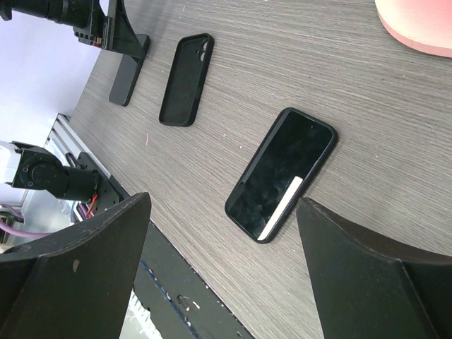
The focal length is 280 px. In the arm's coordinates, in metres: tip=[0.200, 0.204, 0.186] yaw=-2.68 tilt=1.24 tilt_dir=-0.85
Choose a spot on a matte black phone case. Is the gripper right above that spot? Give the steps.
Matte black phone case: at (188, 70)
Spot straight below the gripper: (322, 224)
Offset right in the picture ≈ -0.187 m
Offset up in the picture ≈ 0.253 m
Picture right, in the arm's axes = (cos(yaw), sin(yaw)) = (cos(-2.68), sin(-2.68)) = (-0.895, -0.445)
Picture up, in the arm's axes = (-sin(yaw), cos(yaw)) = (0.445, -0.895)
Move = offset right · picture right + offset up · picture up = -0.187 · (-0.895, -0.445) + 0.253 · (0.445, -0.895) = (0.280, -0.143) m
Goal = tip + move = (0.200, 0.204) + (0.280, -0.143) = (0.480, 0.061) m
Distance to move = √(0.280² + (-0.143)²) = 0.314 m
Lined up (within 0.02 m)? 0.314 ≥ 0.02, so no
